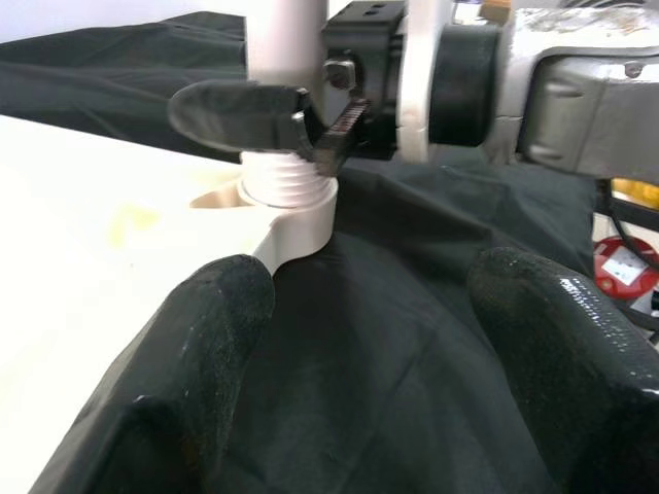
The spot at pixel 549,215 and the spot at pixel 477,86: which of them is farther from the lens?
(A) the spot at pixel 549,215
(B) the spot at pixel 477,86

(A) the spot at pixel 549,215

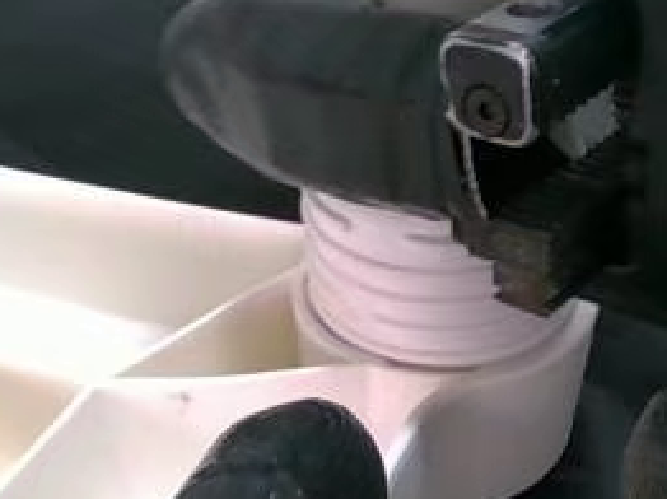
The spot at pixel 553,235 and the spot at pixel 553,372: which of them is farther from the lens?
(A) the spot at pixel 553,372
(B) the spot at pixel 553,235

(A) the spot at pixel 553,372

